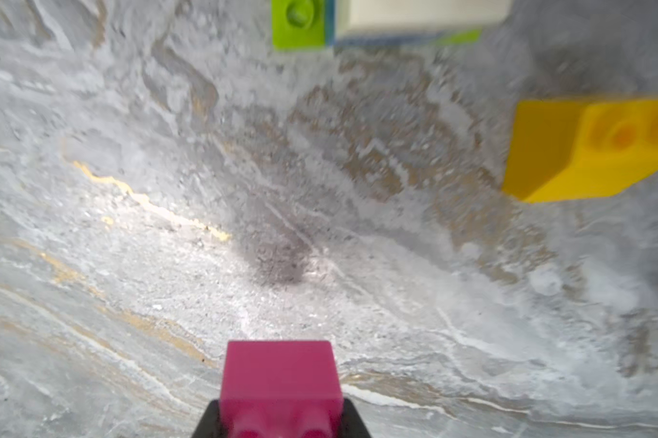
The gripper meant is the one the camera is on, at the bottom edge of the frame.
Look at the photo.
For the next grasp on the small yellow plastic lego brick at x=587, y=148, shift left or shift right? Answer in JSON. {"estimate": "right"}
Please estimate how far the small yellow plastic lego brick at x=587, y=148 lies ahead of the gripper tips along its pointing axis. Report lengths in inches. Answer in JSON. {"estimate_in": 1.2}
